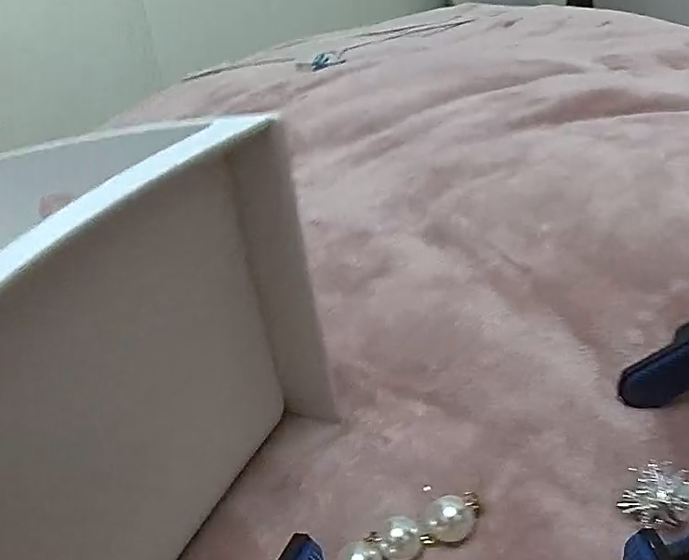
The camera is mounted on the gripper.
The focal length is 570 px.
the surface at x=19, y=309 distance to camera: 3.6 in.
camera distance difference the surface at x=390, y=213 vs the surface at x=397, y=380: 3.6 in.
range offset the surface at x=510, y=100 behind the surface at x=273, y=242: 8.4 in.
the surface at x=632, y=340 camera distance: 6.8 in.
